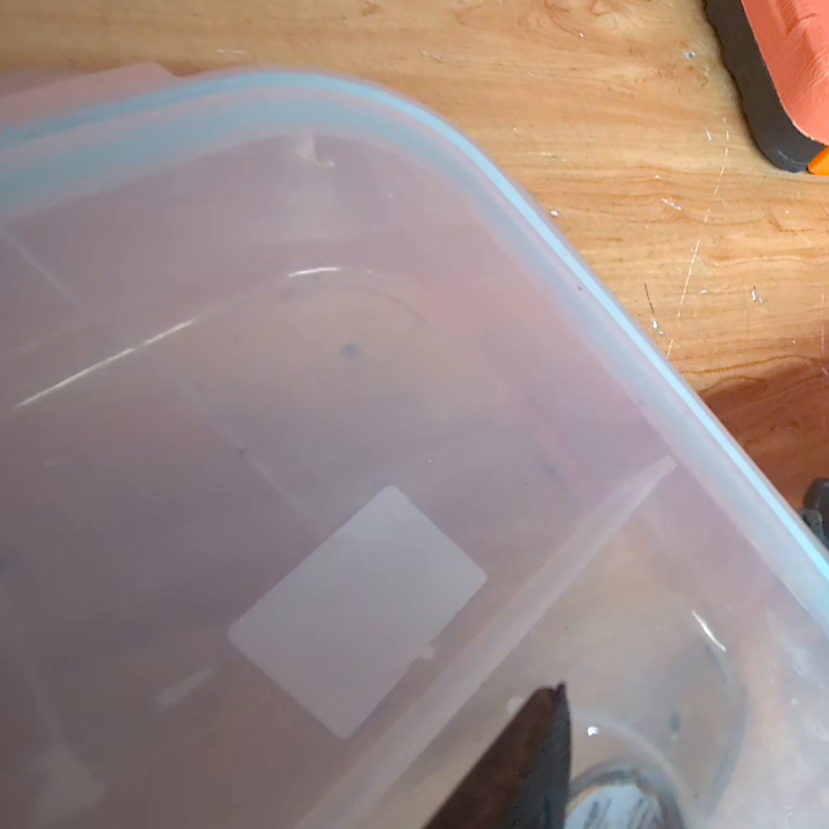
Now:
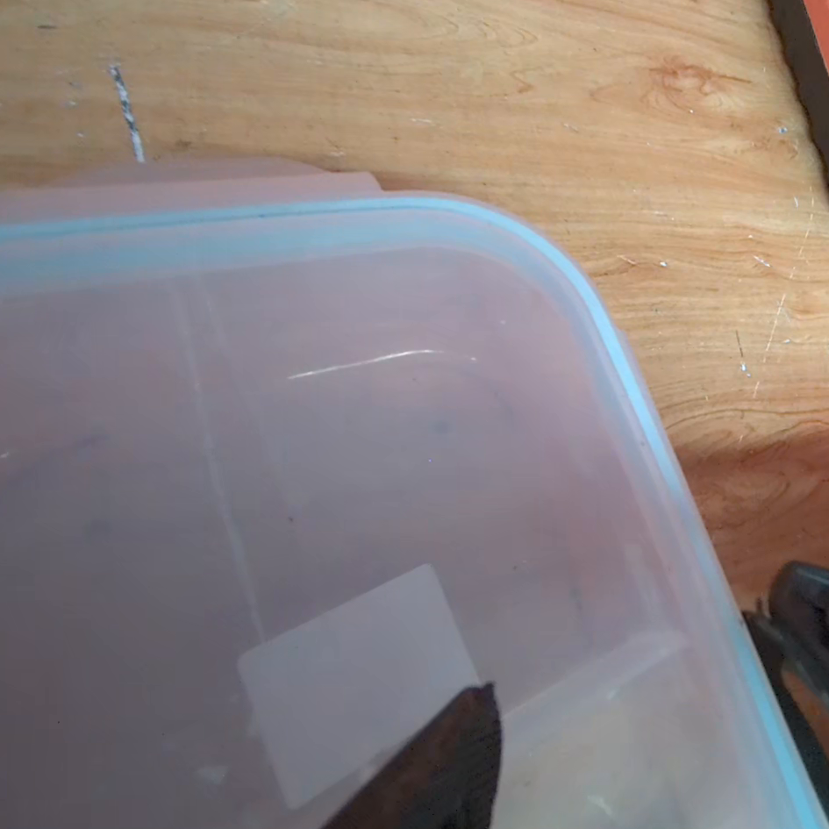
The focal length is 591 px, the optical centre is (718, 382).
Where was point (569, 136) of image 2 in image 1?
[431, 67]
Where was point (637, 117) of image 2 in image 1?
[515, 43]
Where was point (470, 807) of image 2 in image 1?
on the gripper
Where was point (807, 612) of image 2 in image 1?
moved
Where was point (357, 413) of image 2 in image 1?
[164, 418]
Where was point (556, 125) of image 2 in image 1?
[413, 54]
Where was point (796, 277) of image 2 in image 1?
[711, 220]
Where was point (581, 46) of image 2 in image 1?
out of view
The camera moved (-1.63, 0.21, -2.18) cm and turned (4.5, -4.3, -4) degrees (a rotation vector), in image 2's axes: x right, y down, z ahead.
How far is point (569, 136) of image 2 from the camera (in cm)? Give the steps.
Match in image 1: (431, 67)
Lens distortion: small, but non-square pixels can throw off triangulation
Estimated depth: about 24.1 cm
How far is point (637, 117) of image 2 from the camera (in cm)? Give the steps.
Match in image 1: (515, 43)
Lens distortion: small, but non-square pixels can throw off triangulation
Estimated depth: about 26.3 cm
